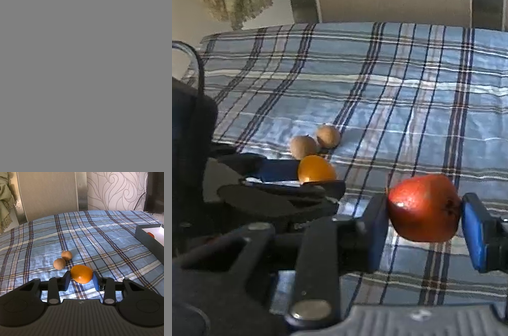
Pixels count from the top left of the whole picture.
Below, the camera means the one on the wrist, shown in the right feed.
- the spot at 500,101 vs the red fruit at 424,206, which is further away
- The spot at 500,101
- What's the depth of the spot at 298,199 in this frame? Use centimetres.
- 23.6 cm
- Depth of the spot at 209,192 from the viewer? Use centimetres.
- 19.8 cm
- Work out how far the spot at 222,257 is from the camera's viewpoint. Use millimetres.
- 84 mm
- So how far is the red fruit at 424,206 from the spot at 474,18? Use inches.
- 20.6 in
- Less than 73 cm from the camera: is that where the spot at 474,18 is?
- Yes
